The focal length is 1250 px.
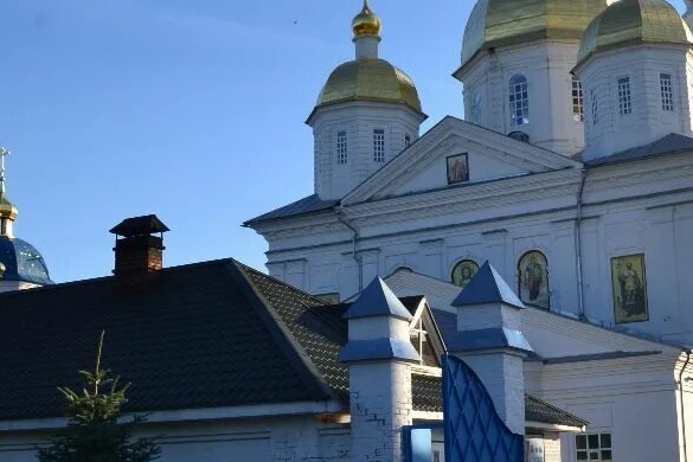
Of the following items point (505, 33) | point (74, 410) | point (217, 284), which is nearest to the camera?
point (74, 410)

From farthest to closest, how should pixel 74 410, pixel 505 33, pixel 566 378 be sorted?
1. pixel 505 33
2. pixel 566 378
3. pixel 74 410

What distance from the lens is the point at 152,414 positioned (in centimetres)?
1627

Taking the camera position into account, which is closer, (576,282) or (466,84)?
(576,282)

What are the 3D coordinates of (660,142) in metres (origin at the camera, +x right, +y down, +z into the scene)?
(8.11, -2.28, 32.05)

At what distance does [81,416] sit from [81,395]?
2.76 m

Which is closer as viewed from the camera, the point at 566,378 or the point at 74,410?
the point at 74,410

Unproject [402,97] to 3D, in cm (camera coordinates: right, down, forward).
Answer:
(175, -416, 3916)

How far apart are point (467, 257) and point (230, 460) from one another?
1856 cm

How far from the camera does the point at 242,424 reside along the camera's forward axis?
52.1ft

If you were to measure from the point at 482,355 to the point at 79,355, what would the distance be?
6.65 m

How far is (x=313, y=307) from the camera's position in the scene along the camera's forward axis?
1960 centimetres

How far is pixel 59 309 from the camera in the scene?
20.5 metres

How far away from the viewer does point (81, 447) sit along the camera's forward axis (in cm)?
1390

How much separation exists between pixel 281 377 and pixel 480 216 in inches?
736

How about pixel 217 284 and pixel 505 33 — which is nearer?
pixel 217 284

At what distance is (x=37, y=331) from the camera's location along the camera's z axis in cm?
2001

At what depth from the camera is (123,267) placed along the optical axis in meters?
20.1

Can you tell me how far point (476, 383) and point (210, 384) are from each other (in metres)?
4.36

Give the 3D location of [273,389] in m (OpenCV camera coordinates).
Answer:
(-0.92, 1.98, 15.55)

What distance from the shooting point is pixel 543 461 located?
19202 mm

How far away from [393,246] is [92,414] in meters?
21.2

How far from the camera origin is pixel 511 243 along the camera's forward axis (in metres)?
33.2
